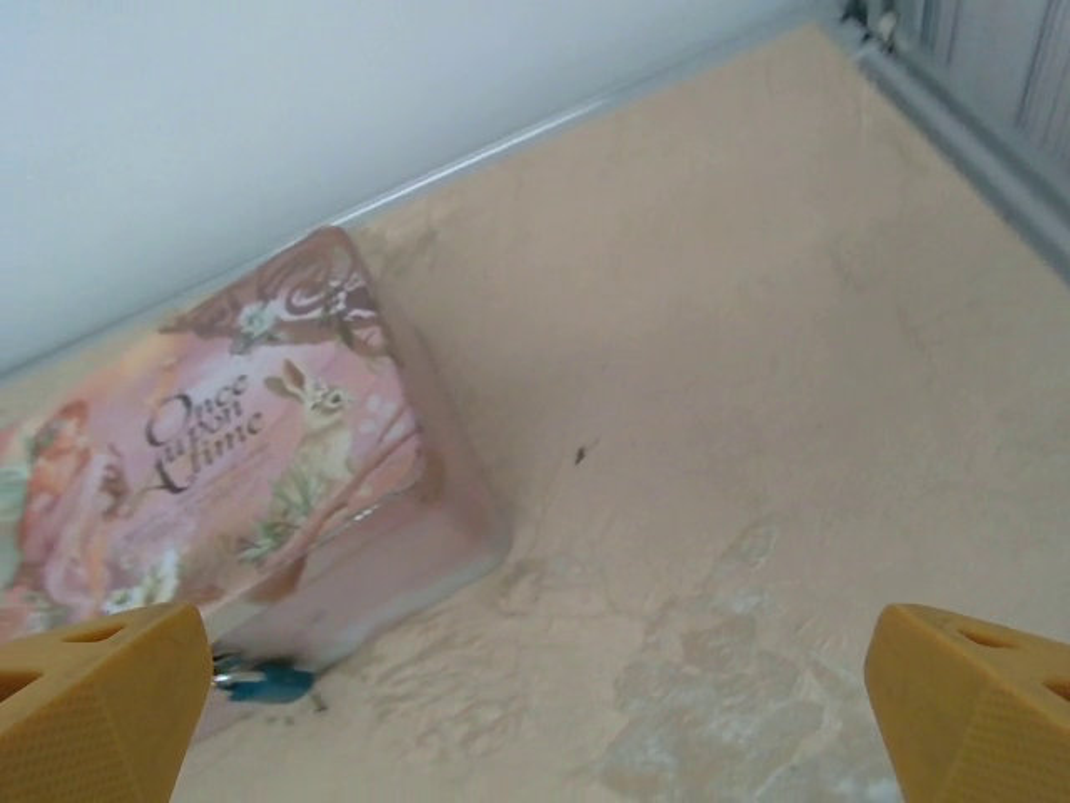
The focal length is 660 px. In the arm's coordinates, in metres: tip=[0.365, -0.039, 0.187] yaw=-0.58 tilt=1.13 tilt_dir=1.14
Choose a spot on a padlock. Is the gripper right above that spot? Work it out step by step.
Padlock: pixel (268, 681)
Spot straight below the gripper: (699, 782)
Gap right in the picture ≈ -0.166 m
Gap up in the picture ≈ 0.038 m
Picture right, in the arm's axes = (cos(yaw), sin(yaw)) = (cos(-0.58), sin(-0.58)) = (0.836, -0.548)
Picture up, in the arm's axes = (-sin(yaw), cos(yaw)) = (0.548, 0.836)
Move = gap right * picture right + gap up * picture up = -0.166 * (0.836, -0.548) + 0.038 * (0.548, 0.836) = (-0.118, 0.123) m
Goal = tip + move = (0.365, -0.039) + (-0.118, 0.123) = (0.247, 0.084) m
Distance to move = sqrt((-0.118)^2 + 0.123^2) = 0.170 m
Lined up (within 0.02 m)? 0.170 >= 0.02, so no
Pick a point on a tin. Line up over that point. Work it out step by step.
Tin: pixel (251, 452)
Spot straight below the gripper: (699, 782)
Gap right in the picture ≈ -0.154 m
Gap up in the picture ≈ 0.114 m
Picture right, in the arm's axes = (cos(yaw), sin(yaw)) = (cos(-0.58), sin(-0.58)) = (0.836, -0.548)
Picture up, in the arm's axes = (-sin(yaw), cos(yaw)) = (0.548, 0.836)
Move = gap right * picture right + gap up * picture up = -0.154 * (0.836, -0.548) + 0.114 * (0.548, 0.836) = (-0.066, 0.180) m
Goal = tip + move = (0.365, -0.039) + (-0.066, 0.180) = (0.299, 0.141) m
Distance to move = sqrt((-0.066)^2 + 0.180^2) = 0.192 m
Lined up before moving (within 0.02 m)? 0.192 >= 0.02, so no
